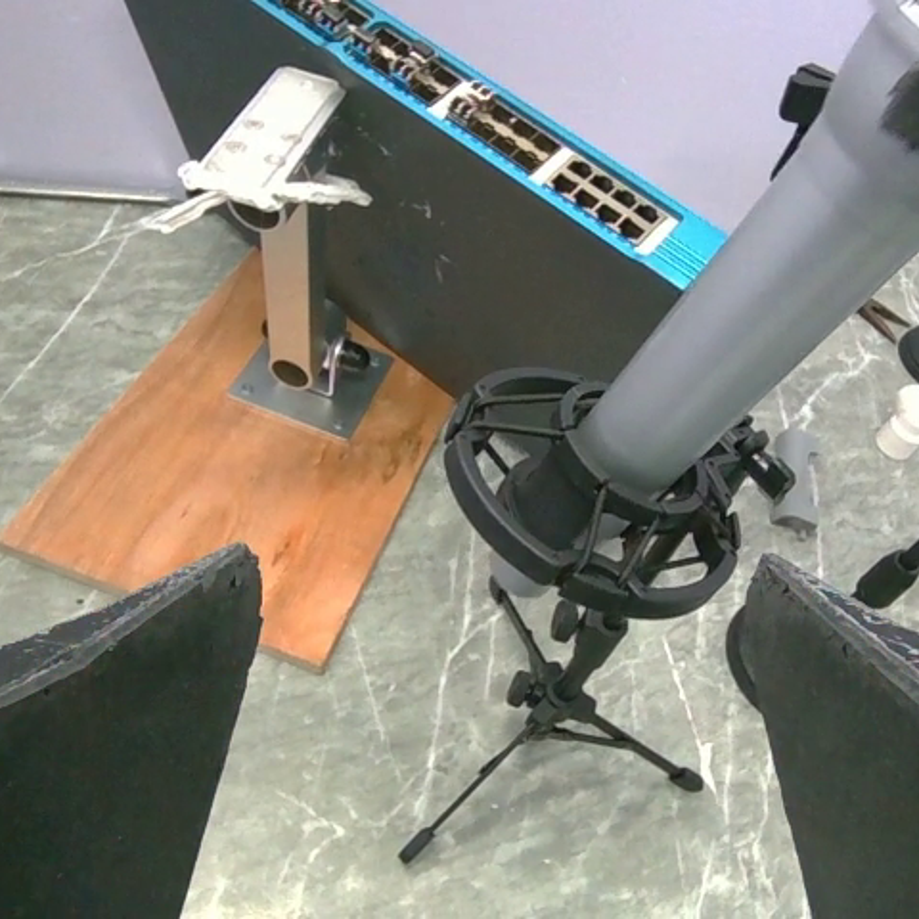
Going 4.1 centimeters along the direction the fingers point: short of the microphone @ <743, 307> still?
Yes.

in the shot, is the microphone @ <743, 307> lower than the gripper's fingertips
No.

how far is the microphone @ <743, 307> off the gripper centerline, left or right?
Right: 5.3 centimeters.

